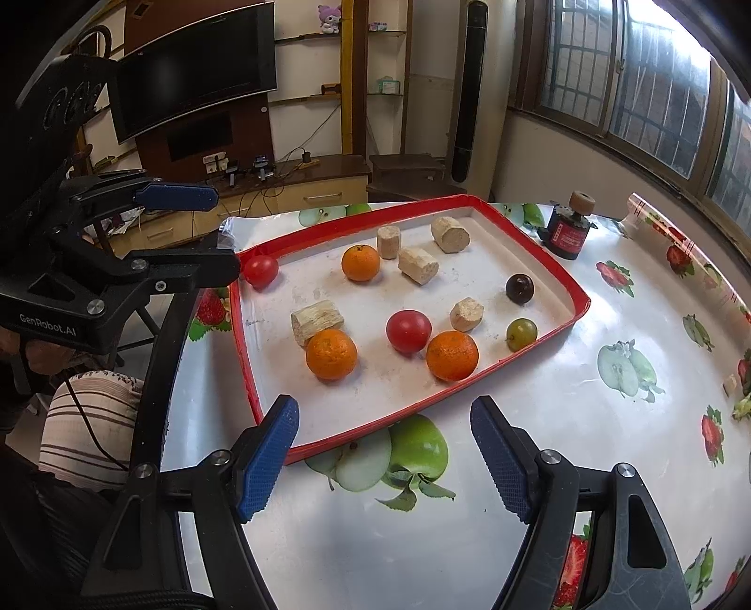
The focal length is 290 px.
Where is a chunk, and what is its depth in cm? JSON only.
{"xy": [416, 263], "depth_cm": 25.0}
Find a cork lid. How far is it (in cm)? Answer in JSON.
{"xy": [580, 202], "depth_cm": 27.5}
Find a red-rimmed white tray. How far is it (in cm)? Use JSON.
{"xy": [389, 386], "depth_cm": 20.3}
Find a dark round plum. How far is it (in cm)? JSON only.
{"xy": [520, 286], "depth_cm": 24.6}
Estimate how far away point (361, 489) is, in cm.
15.5
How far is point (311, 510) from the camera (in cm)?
14.4
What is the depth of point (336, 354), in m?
0.19
